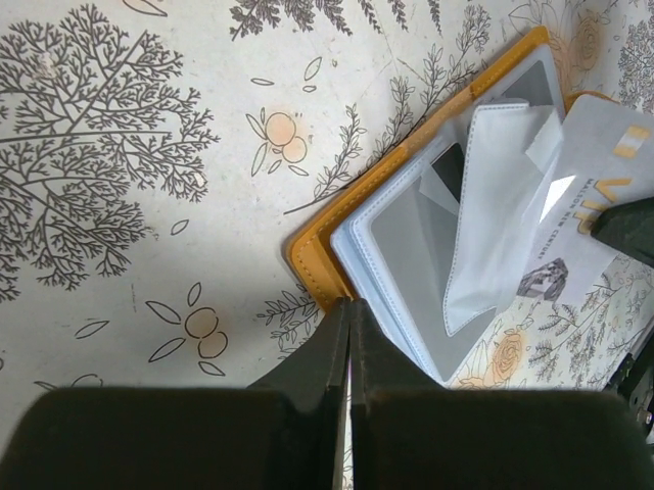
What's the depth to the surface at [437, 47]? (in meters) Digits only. 0.163
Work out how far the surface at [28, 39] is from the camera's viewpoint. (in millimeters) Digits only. 97
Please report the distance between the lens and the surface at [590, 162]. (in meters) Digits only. 0.153
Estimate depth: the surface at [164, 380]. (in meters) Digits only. 0.124
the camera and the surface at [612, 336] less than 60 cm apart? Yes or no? Yes.
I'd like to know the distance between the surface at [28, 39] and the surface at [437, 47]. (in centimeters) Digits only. 12.8
